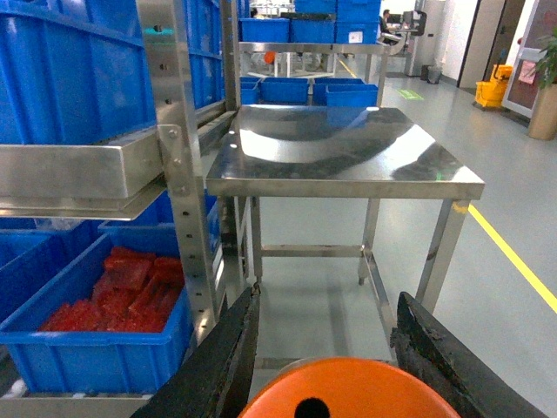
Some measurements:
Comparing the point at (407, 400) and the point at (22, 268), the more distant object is the point at (22, 268).
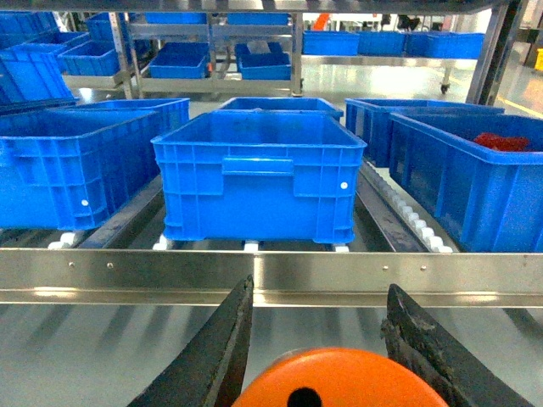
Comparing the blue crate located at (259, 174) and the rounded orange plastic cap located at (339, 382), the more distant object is the blue crate.
